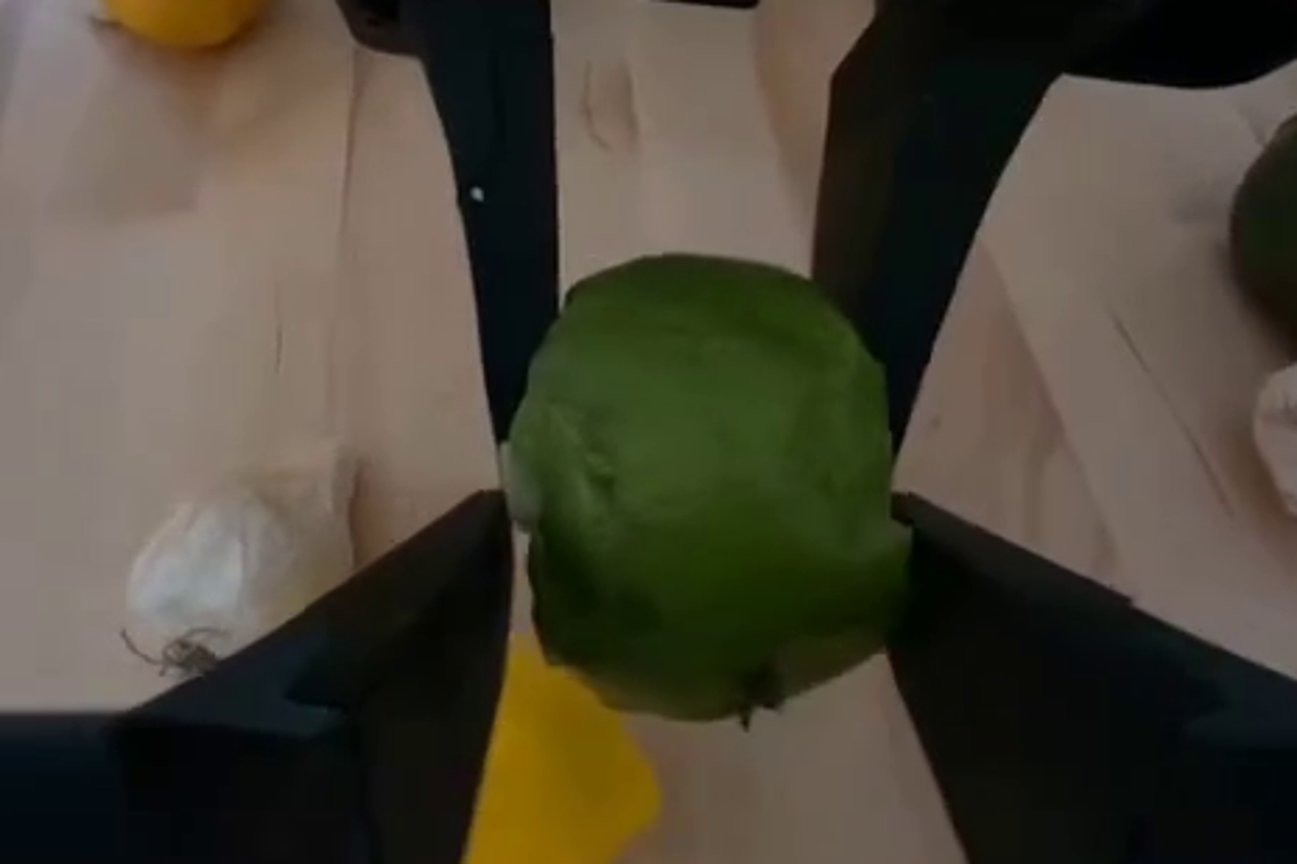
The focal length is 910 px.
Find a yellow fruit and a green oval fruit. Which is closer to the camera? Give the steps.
Yellow fruit: at (180, 9), depth ≈ 29.1 cm
Green oval fruit: at (703, 440), depth ≈ 8.5 cm
Comparison: 8.5 < 29.1
Answer: green oval fruit
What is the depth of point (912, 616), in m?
0.094
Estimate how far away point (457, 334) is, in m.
0.246
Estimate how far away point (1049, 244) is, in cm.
25.3
